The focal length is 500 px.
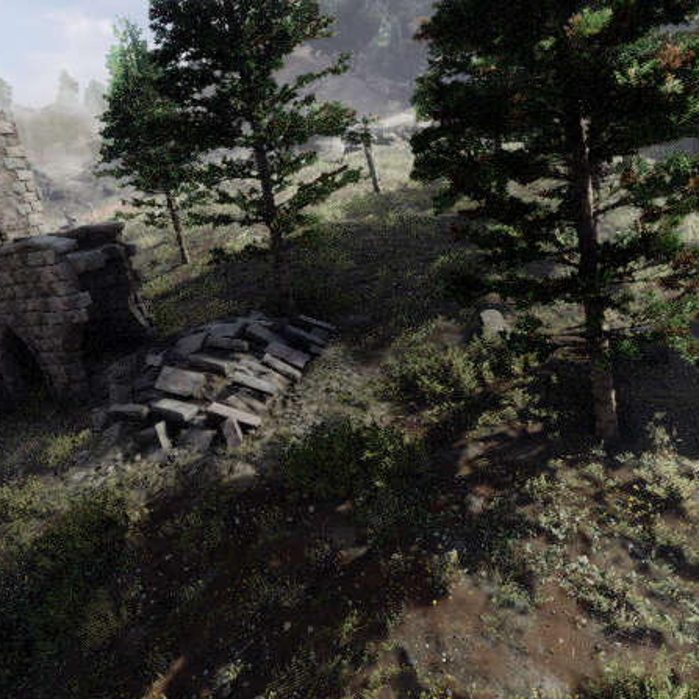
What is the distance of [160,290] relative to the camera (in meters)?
20.9

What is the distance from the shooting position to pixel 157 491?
10.6 m

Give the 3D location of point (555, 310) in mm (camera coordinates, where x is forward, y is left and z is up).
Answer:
(14252, -5588, 1153)

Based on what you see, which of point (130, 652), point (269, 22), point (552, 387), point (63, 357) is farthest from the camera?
point (63, 357)

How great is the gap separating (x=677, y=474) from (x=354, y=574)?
17.2ft

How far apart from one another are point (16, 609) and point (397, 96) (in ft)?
233

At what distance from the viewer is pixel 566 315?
1396 centimetres

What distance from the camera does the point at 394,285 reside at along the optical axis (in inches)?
673

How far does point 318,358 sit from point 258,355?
161 centimetres

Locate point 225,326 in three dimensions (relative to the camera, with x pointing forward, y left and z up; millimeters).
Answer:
(14606, 3705, 743)

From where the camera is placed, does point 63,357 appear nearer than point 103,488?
No

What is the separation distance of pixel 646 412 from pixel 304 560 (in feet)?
22.1

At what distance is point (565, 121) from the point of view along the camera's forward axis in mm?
7595

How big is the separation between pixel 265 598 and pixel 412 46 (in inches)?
2651

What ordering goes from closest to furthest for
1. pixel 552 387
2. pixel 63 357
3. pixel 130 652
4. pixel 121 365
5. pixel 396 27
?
1. pixel 130 652
2. pixel 552 387
3. pixel 63 357
4. pixel 121 365
5. pixel 396 27

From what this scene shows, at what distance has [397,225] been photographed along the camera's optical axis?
22.9 m

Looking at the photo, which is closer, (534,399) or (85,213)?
(534,399)

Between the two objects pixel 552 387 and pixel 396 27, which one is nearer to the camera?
pixel 552 387

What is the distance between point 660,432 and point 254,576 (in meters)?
7.17

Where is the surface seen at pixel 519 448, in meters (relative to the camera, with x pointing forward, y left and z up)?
(9.50, -3.00, -1.70)

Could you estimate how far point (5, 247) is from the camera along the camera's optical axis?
1275cm

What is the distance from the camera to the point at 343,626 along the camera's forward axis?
705cm

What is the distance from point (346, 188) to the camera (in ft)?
106
